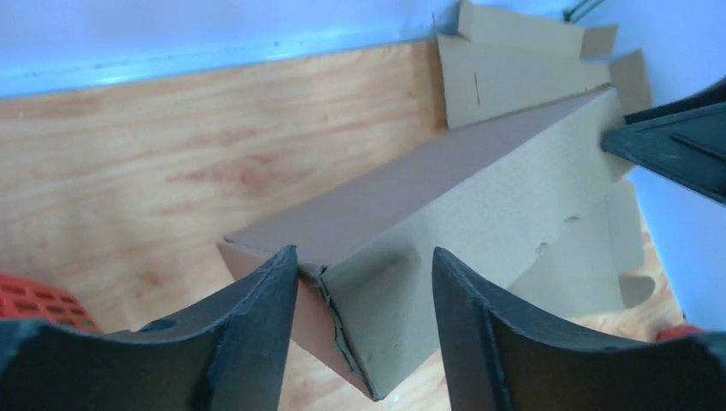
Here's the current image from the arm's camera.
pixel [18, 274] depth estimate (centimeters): 38
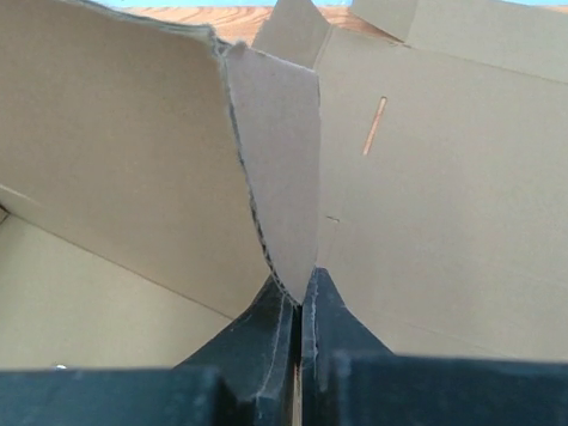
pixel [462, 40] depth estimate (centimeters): 45
